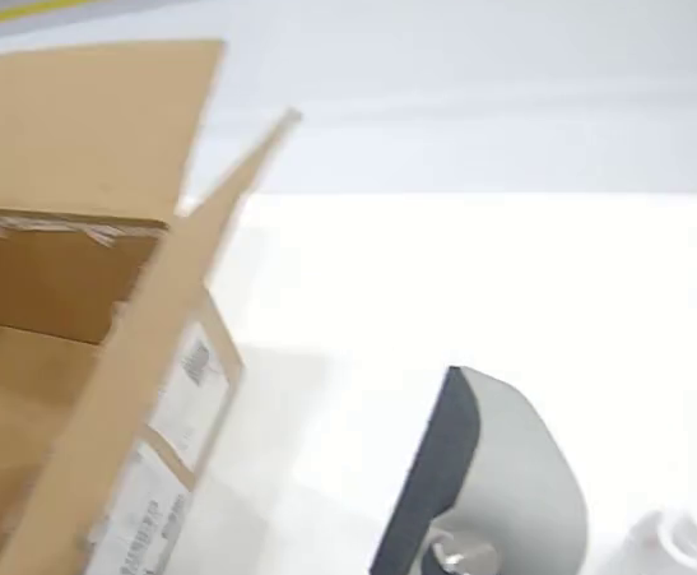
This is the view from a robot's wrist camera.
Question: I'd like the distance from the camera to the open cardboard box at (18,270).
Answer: 44.4 centimetres, roughly.

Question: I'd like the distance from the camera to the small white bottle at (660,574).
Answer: 27.6 centimetres, roughly.

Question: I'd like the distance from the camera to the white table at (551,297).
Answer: 48.1 centimetres, roughly.

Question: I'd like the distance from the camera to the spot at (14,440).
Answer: 45.3 centimetres, roughly.

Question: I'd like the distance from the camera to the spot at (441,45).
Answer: 184.5 centimetres, roughly.

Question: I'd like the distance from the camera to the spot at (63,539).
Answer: 19.0 centimetres, roughly.

